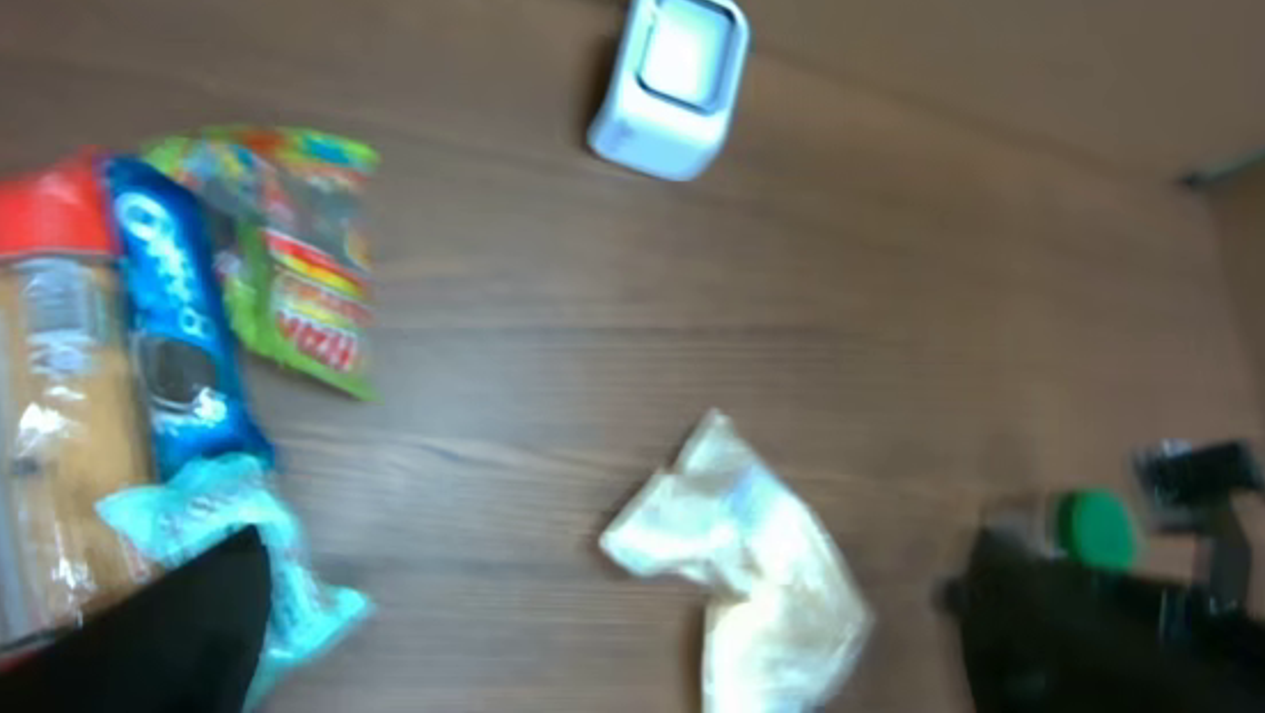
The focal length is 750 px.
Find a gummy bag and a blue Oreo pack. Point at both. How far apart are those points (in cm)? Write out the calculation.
Gummy bag: at (280, 177), depth ~ 41.3 cm
Blue Oreo pack: at (184, 358), depth ~ 39.3 cm
Gap across the image ~ 10.8 cm
Depth gap = 41.3 - 39.3 = 2.0 cm
Distance = sqrt(gap across the image**2 + depth gap**2) = sqrt(10.8**2 + 2.0**2) = 11.0 cm
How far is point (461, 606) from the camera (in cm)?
44.6
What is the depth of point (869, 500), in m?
0.586
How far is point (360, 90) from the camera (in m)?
0.515
